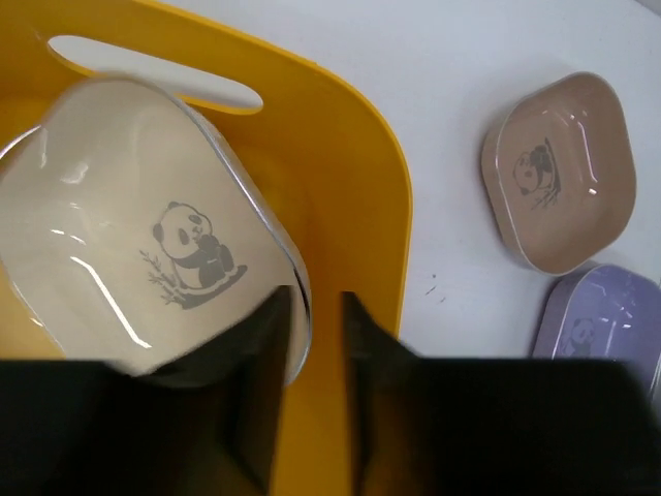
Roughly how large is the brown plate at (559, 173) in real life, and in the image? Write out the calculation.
Actual size ≈ 14.3 cm
Opposite edges: (537, 93), (588, 258)
Size in the image = √((588 − 537)² + (258 − 93)²) = 173 px
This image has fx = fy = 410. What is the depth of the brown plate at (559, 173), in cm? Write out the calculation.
Distance = focal length × actual size / size in the image = 410 × 14.3 / 173 = 33.9 cm
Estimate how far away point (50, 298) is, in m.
0.209
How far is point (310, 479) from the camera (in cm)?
21.2
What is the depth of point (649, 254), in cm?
41.9
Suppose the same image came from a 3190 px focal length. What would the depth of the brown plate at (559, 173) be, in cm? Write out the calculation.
Distance = focal length × actual size / size in the image = 3190 × 14.3 / 173 = 263.7 cm
